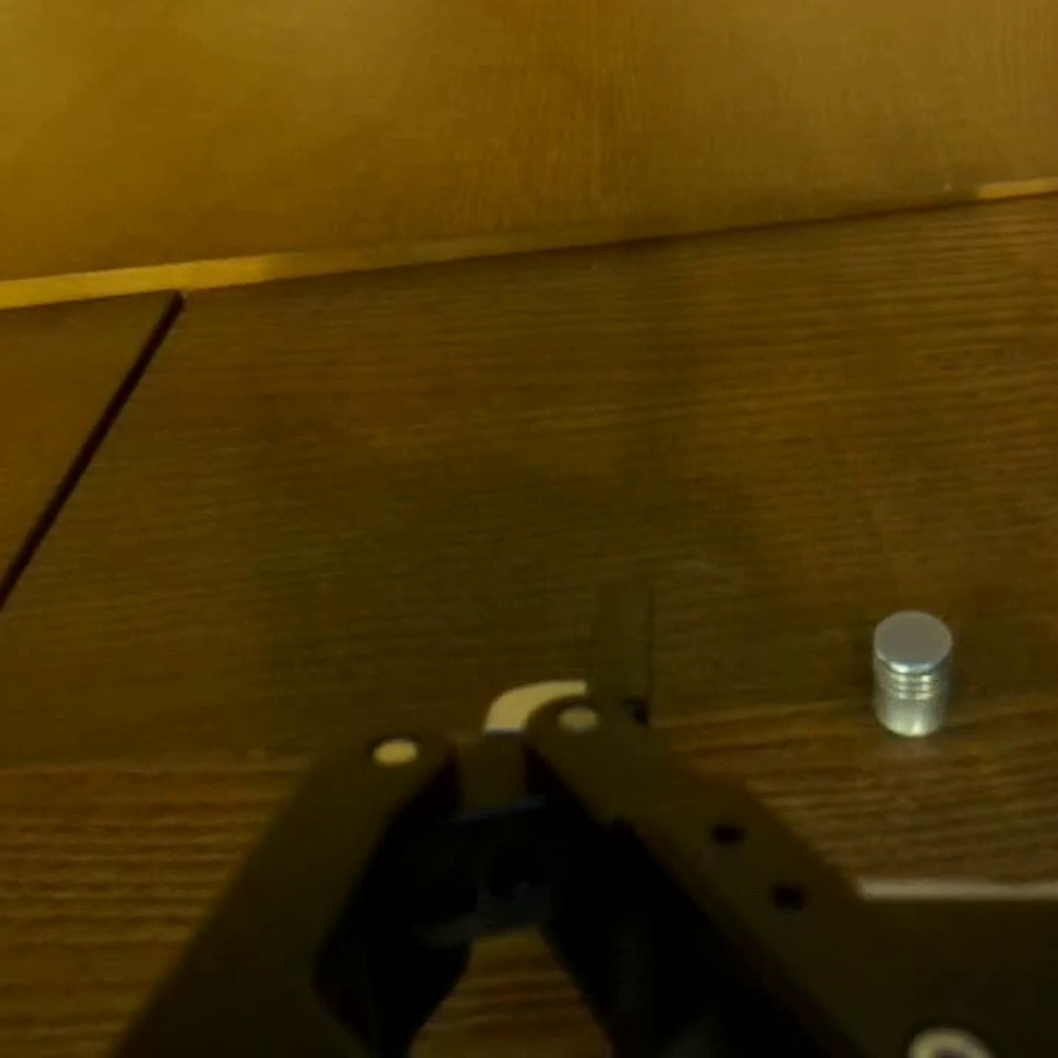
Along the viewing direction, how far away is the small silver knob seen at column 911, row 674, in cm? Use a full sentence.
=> Seen from the camera, the small silver knob seen at column 911, row 674 lies at a depth of 17.3 centimetres.
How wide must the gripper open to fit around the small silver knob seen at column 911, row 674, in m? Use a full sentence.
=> The width of the small silver knob seen at column 911, row 674 is 0.012 metres.
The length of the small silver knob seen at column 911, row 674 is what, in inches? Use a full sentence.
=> A ruler laid along the small silver knob seen at column 911, row 674 would read about 0.8 inches.
